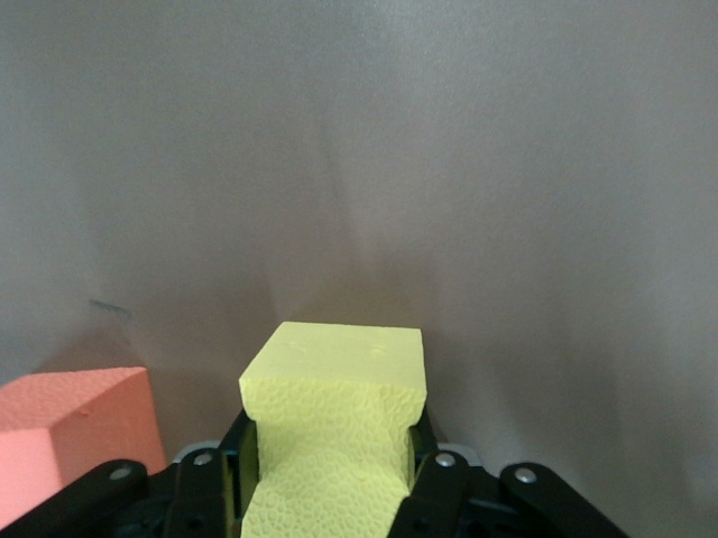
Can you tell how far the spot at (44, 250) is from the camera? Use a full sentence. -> The estimated depth of the spot at (44, 250) from the camera is 7.7 inches.
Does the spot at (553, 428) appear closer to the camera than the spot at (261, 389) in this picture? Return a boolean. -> false
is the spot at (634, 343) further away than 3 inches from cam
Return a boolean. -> true
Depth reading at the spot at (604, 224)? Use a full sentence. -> The spot at (604, 224) has a depth from the camera of 7.0 inches.
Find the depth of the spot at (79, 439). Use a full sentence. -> From the viewpoint of this photo, the spot at (79, 439) is 6.1 inches away.
